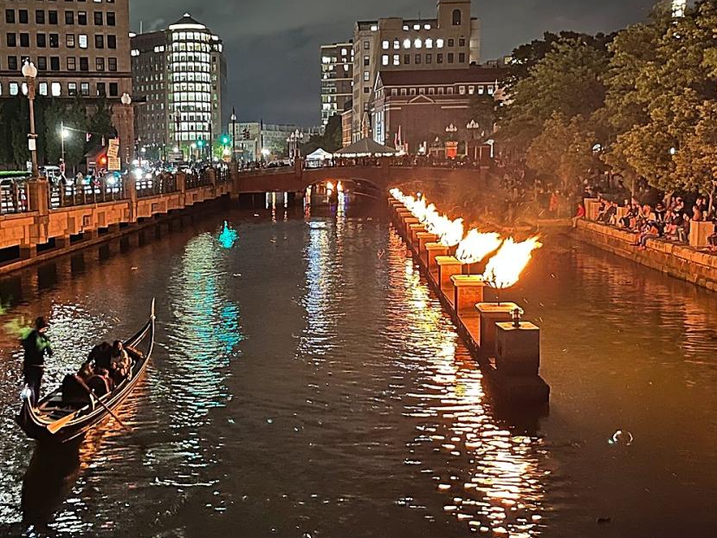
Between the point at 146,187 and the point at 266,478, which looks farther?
the point at 146,187

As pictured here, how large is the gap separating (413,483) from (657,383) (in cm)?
850

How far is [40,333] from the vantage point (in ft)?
52.3

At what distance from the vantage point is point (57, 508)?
13.4 metres

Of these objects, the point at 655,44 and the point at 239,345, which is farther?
the point at 655,44

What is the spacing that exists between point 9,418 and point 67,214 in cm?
3048

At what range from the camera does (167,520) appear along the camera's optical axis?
42.7 ft

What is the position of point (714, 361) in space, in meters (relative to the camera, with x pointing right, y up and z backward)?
(8.67, -2.26, -22.97)

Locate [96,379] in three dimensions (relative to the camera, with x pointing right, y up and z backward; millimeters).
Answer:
(-4879, -2050, -16960)

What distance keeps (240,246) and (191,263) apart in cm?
857

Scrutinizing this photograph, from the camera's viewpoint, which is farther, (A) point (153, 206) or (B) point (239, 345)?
(A) point (153, 206)

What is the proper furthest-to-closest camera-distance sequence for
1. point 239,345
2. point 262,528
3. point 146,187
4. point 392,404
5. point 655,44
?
point 146,187 → point 655,44 → point 239,345 → point 392,404 → point 262,528

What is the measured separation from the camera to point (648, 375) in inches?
841

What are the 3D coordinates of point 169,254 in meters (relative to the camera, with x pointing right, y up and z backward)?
(-9.88, 0.77, -47.71)

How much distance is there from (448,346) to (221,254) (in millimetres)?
25558

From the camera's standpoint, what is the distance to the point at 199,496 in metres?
13.9

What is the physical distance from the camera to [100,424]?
55.4ft

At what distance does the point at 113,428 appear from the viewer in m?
16.9

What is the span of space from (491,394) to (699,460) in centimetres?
466

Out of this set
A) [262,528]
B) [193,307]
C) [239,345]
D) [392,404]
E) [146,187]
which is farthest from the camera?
[146,187]

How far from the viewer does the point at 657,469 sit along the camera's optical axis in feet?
49.7

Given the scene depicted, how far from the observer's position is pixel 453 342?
2449 centimetres

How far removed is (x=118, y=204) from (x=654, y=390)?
139 ft
